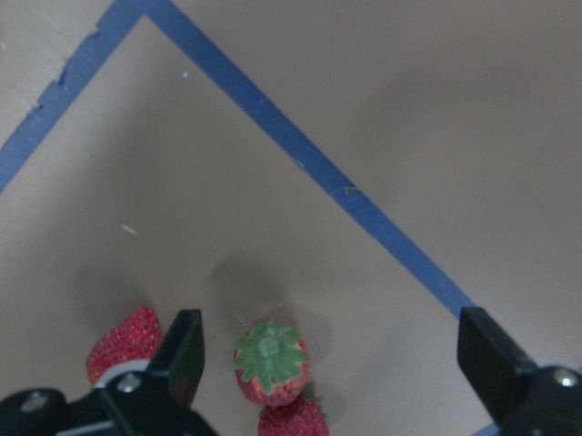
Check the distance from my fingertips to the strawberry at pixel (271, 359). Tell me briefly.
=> My estimate: 2.7 cm.
